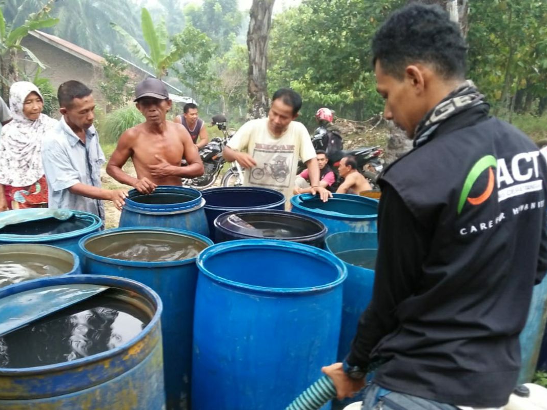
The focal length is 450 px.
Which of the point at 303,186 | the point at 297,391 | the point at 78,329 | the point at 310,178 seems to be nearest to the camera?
the point at 78,329

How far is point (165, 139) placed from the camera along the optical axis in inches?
136

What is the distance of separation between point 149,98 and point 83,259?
1.49m

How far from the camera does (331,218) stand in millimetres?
2935

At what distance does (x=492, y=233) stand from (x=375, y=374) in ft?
1.82

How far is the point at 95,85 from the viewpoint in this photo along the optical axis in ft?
66.2

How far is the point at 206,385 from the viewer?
2.12m

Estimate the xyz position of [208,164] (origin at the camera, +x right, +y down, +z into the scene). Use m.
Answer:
(-1.33, -0.83, 9.18)

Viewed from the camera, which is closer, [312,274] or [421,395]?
[421,395]

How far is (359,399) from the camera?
2.67 meters

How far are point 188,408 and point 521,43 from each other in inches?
397

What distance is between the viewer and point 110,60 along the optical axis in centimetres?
1922

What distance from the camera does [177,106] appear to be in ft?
66.7

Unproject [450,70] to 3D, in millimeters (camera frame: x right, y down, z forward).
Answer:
(489, -371, 1249)

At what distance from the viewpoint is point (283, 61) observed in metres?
18.5

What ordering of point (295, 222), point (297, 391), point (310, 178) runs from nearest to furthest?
1. point (297, 391)
2. point (295, 222)
3. point (310, 178)

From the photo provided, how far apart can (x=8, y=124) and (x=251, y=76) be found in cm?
510

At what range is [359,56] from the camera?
959 cm

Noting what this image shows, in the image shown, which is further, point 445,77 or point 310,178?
point 310,178

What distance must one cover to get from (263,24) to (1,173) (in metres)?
5.61

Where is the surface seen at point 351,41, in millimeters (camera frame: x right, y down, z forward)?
(1657, -3489, 9587)

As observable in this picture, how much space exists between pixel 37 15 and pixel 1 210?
11.0 metres

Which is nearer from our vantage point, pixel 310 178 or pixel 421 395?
pixel 421 395
